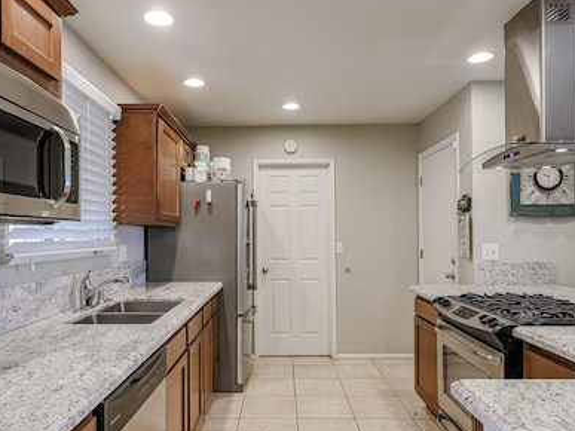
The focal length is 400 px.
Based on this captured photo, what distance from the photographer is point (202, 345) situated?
2.55 m

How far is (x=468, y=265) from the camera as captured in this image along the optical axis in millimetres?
3094

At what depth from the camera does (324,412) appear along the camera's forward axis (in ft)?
9.43

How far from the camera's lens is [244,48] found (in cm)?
250

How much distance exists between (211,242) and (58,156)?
2.03 meters

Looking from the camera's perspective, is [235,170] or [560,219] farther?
[235,170]

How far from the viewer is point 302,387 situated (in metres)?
3.36

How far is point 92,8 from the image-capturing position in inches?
79.5

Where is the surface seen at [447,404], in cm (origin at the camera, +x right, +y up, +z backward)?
(89, -106, -224)

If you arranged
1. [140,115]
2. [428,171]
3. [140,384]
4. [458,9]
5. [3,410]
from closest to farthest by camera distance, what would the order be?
[3,410] < [140,384] < [458,9] < [140,115] < [428,171]

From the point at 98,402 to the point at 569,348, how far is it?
152cm

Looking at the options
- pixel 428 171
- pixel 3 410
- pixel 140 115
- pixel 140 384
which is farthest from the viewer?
pixel 428 171

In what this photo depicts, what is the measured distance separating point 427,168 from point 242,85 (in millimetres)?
1983

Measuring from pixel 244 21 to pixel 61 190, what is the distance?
143 centimetres

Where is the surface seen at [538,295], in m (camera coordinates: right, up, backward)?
(1.50, -0.48, -2.46)

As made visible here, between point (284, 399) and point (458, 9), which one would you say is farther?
point (284, 399)

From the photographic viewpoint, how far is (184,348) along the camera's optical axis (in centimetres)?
206

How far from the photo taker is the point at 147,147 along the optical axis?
8.85 ft

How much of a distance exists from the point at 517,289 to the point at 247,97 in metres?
2.49

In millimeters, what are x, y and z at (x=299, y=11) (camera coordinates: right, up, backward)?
(53, 1039, -2091)

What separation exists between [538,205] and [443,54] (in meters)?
1.32

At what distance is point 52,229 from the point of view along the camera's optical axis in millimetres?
1949

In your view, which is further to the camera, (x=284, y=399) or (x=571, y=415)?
(x=284, y=399)
